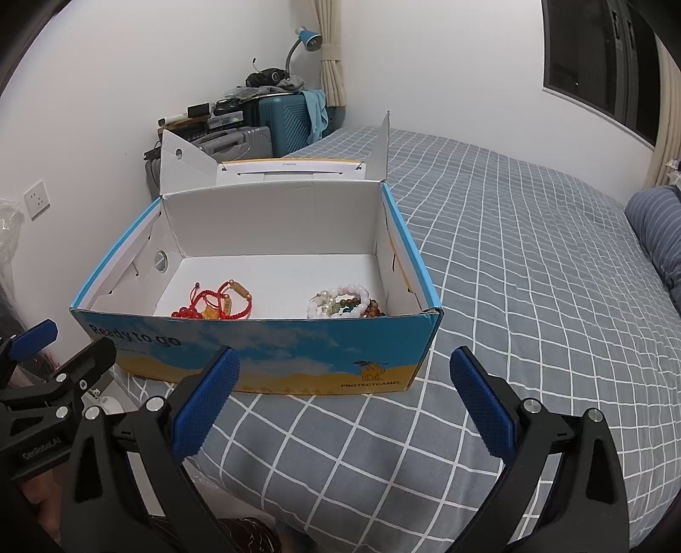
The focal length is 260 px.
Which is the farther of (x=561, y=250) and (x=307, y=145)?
(x=307, y=145)

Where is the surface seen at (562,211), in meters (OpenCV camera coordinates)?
(0.732, -0.225, 0.650)

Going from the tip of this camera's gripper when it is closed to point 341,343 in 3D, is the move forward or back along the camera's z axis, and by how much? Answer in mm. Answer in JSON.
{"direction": "forward", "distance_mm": 42}

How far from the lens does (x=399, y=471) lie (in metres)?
0.17

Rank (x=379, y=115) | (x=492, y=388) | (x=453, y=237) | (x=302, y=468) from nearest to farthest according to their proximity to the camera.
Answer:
(x=492, y=388), (x=302, y=468), (x=453, y=237), (x=379, y=115)

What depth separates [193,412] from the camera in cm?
6.5

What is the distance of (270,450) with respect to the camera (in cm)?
18.5

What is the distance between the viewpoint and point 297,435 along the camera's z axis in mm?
195

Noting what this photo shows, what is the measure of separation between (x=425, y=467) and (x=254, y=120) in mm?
1141

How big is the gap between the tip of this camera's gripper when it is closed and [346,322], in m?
0.03

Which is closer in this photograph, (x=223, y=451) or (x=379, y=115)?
(x=223, y=451)

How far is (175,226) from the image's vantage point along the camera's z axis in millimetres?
341

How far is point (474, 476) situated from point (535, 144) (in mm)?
1261

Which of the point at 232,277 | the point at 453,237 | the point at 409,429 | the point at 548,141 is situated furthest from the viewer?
the point at 548,141

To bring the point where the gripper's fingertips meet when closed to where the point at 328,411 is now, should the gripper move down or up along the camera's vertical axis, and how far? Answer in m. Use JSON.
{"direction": "down", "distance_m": 0.084}

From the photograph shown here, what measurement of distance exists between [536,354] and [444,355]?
0.13 meters

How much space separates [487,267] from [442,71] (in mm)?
1037

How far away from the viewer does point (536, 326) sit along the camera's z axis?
11.08 inches

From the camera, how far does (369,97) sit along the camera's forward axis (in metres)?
1.07

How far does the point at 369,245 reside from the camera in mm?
389

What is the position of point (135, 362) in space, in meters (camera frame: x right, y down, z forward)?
(-0.223, 0.090, 0.197)

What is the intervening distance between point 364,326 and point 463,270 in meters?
0.28

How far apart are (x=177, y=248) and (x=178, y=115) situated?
2.147 feet

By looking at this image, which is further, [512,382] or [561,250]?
[561,250]

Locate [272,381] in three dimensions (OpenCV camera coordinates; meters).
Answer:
(-0.065, 0.091, 0.208)

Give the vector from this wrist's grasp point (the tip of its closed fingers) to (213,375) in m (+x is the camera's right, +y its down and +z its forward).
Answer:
(-0.050, 0.000, -0.047)

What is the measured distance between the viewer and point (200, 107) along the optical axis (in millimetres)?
674
